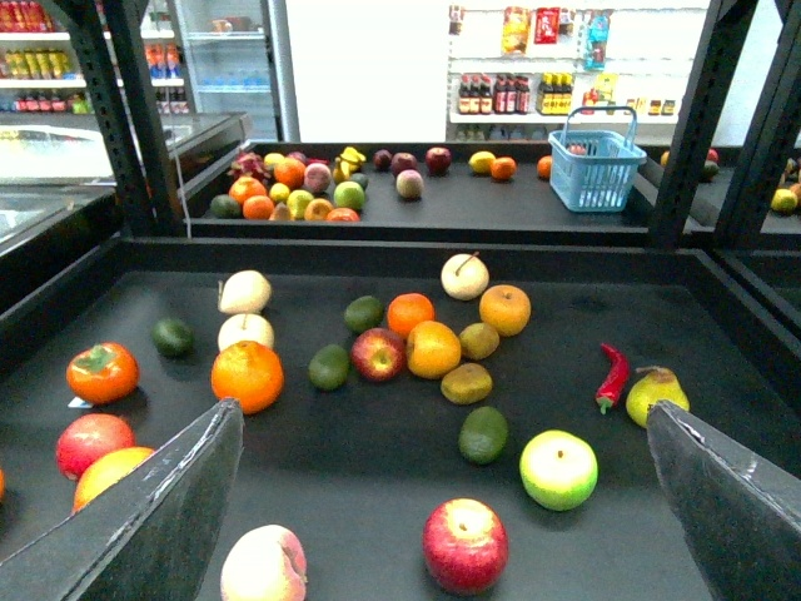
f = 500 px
Sideways, where's the red apple seen at column 466, row 544 compared to the fingertips?
A) left: 2.1 in
B) right: 2.1 in
B
camera view, up or down, to get the fingers pointed at the red apple seen at column 466, row 544
A) down
B) up
A
After a 20 in push forward along its pointing axis, is the end effector still shy of the red apple seen at column 466, row 544?
A) Yes
B) No
B
